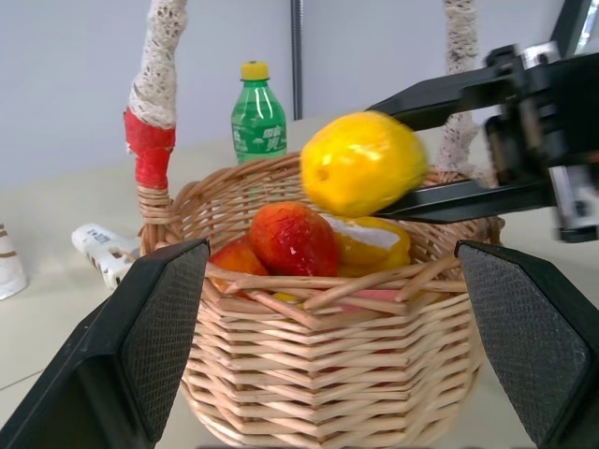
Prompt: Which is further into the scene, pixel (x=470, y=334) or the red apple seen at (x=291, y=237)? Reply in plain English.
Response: Between the red apple seen at (x=291, y=237) and pixel (x=470, y=334), the one that lies farther from the camera is the red apple seen at (x=291, y=237).

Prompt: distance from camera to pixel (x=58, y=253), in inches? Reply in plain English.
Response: Pixel (x=58, y=253) is at a depth of 14.5in.

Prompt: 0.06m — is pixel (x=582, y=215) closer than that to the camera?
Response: no

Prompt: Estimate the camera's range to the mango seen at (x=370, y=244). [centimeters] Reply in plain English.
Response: The range from the camera to the mango seen at (x=370, y=244) is 25.4cm.

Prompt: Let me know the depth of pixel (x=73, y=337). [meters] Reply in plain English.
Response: Pixel (x=73, y=337) lies at roughly 0.061m from the camera.

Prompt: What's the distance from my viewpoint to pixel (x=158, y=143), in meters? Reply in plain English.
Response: Pixel (x=158, y=143) has a depth from the camera of 0.164m.

